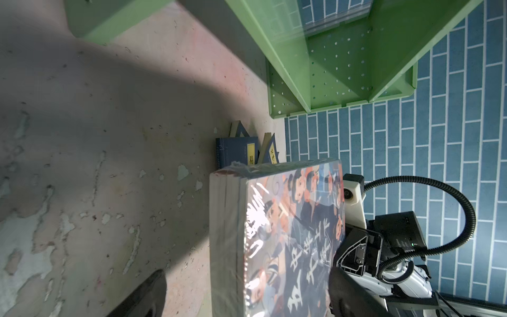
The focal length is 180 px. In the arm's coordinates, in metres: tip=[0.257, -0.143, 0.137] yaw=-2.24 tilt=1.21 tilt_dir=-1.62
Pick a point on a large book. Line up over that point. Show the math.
Large book: at (277, 217)
Going straight down, the gripper lands at: (245, 276)
Gap right in the image ≈ 0.018 m
Gap up in the image ≈ 0.027 m
Image right, in the arm's axes = (cos(yaw), sin(yaw)) = (cos(-2.24), sin(-2.24)) = (-0.620, -0.784)
Image up, in the arm's axes = (-sin(yaw), cos(yaw)) = (0.784, -0.620)
Move = gap right * image right + gap up * image up = 0.018 * (-0.620, -0.784) + 0.027 * (0.784, -0.620) = (0.010, -0.031) m
Goal = tip + move = (0.257, -0.143) + (0.010, -0.031) = (0.267, -0.174) m
Length of the move = sqrt(0.010^2 + (-0.031)^2) = 0.033 m
Lined up to begin with (within 0.02 m)? 0.033 >= 0.02, so no
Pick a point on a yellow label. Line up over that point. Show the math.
Yellow label: at (250, 147)
Going straight down, the gripper lands at: (245, 276)
Gap right in the image ≈ 0.232 m
Gap up in the image ≈ 0.129 m
Image right, in the arm's axes = (cos(yaw), sin(yaw)) = (cos(-2.24), sin(-2.24)) = (-0.620, -0.784)
Image up, in the arm's axes = (-sin(yaw), cos(yaw)) = (0.784, -0.620)
Move = gap right * image right + gap up * image up = 0.232 * (-0.620, -0.784) + 0.129 * (0.784, -0.620) = (-0.043, -0.262) m
Goal = tip + move = (0.257, -0.143) + (-0.043, -0.262) = (0.214, -0.405) m
Length of the move = sqrt((-0.043)^2 + (-0.262)^2) = 0.266 m
Lined up to begin with (within 0.02 m)? 0.266 >= 0.02, so no
